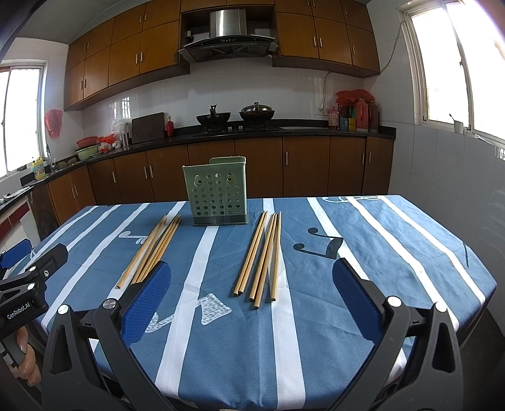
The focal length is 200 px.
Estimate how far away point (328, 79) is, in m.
1.792
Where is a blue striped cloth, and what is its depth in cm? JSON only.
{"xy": [211, 351], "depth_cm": 17.9}
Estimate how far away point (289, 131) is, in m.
1.493
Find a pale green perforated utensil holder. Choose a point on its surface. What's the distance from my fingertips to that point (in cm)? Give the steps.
Where the fingertips would meet: at (253, 259), depth ≈ 12.9 cm
Pale green perforated utensil holder: at (216, 184), depth ≈ 41.4 cm
Forward = object depth - fingertip depth = 41.4 - 12.9 = 28.5 cm
Right of the fingertips ≈ -7.8 cm
Down from the fingertips ≈ -8.1 cm
Total distance = √(forward² + right² + down²) = √(28.5² + (-7.8)² + (-8.1)²) = 30.6 cm
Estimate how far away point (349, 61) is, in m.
1.385
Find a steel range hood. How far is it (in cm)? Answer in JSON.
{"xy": [228, 40], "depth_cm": 123.6}
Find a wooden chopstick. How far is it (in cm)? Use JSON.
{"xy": [237, 291], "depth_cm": 26.2}
